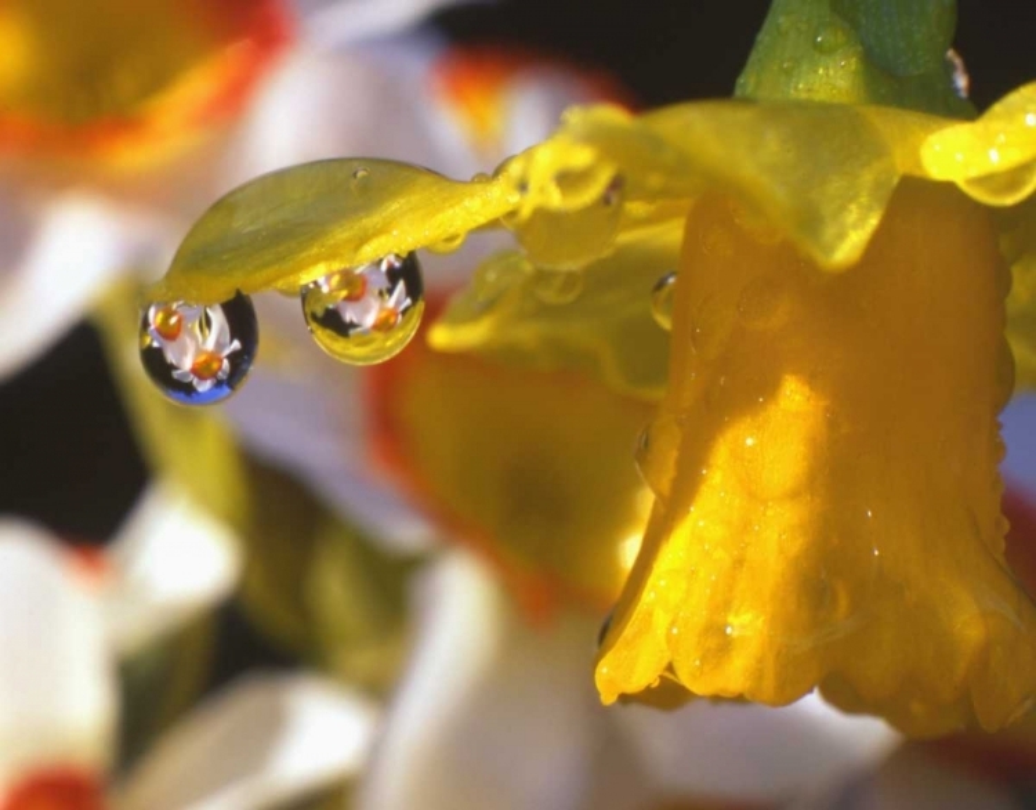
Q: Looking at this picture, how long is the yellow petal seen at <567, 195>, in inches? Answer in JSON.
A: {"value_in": 1.1}
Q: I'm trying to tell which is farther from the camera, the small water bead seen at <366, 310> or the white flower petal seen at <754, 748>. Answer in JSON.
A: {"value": "white flower petal"}
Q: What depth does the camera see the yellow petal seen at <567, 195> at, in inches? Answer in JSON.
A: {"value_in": 4.1}
